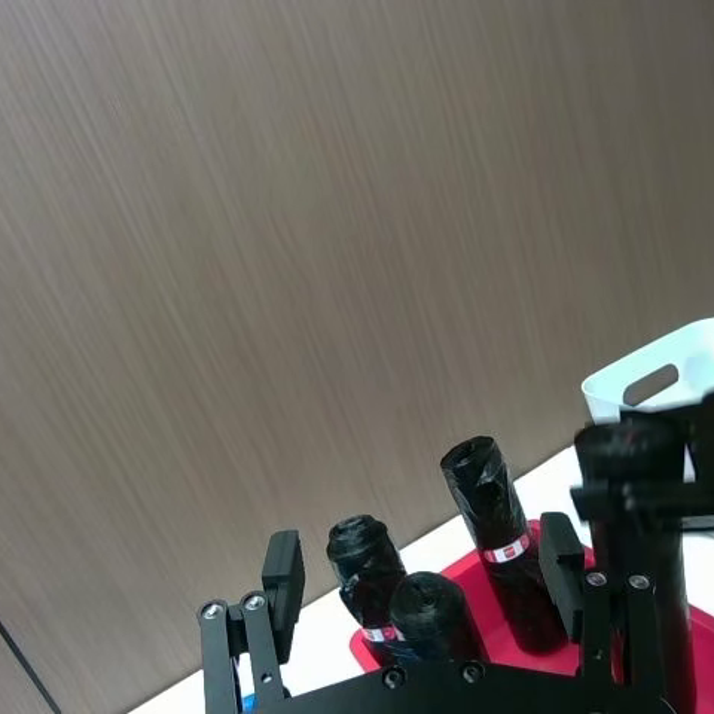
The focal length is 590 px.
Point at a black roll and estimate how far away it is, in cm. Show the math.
Position in the image: (432, 618)
Edges: (402, 634), (467, 610)
Size in the image = sqrt((467 - 402)^2 + (634 - 610)^2) = 69 px
True size ≈ 3.3 cm
Distance = focal length * true size / size in the image = 590 * 3.3 / 69 = 28.2 cm
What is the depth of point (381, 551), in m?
0.367
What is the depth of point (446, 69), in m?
0.565
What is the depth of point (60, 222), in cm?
44.3
